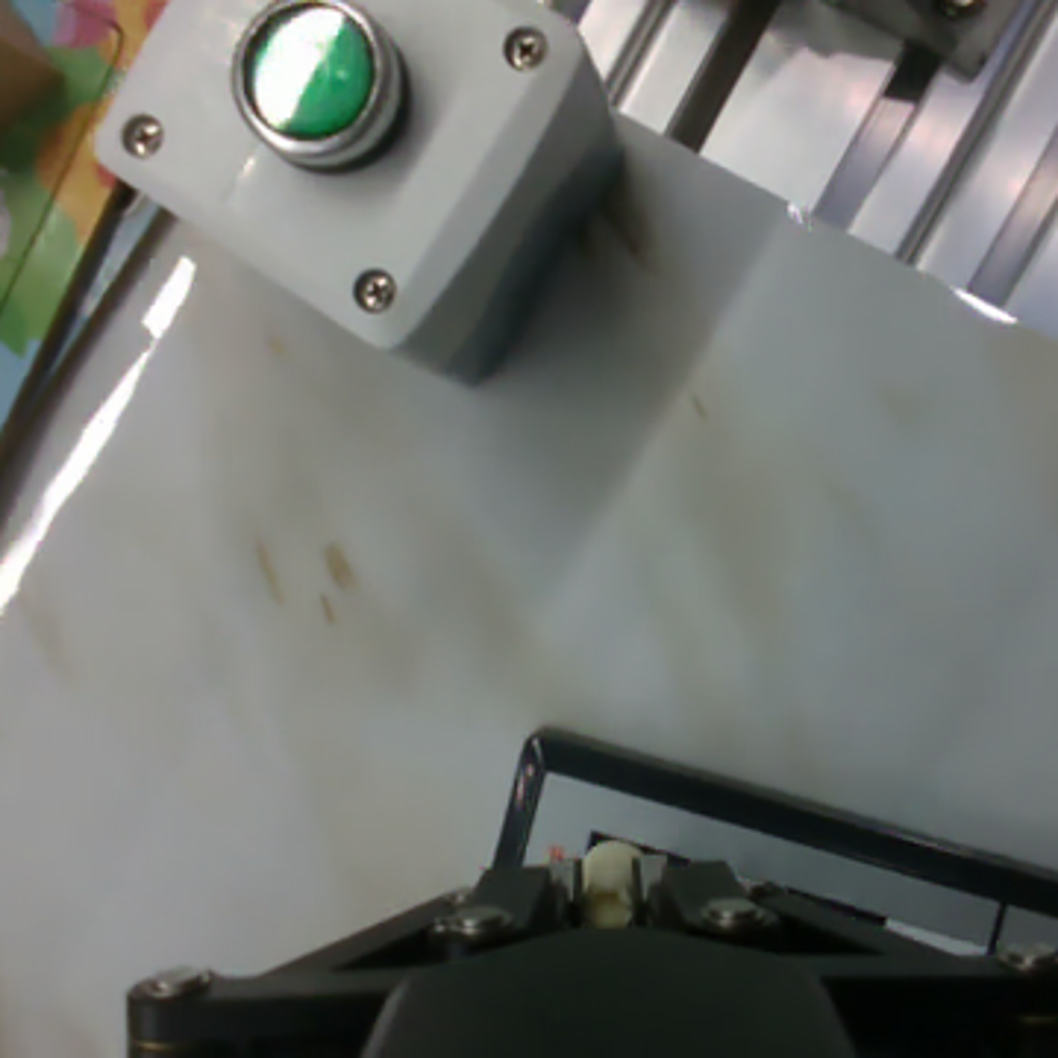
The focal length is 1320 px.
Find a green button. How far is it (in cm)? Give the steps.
Location: (310, 57)
Edges: (248, 73), (374, 73)
Apparent size = 374 − 248 = 126 px
True size ≈ 2.3 cm
Depth = focal length × true size / apparent size = 1320 × 2.3 / 126 = 24.1 cm
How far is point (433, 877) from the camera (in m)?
0.316
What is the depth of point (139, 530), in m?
0.323
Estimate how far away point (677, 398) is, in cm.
31.2
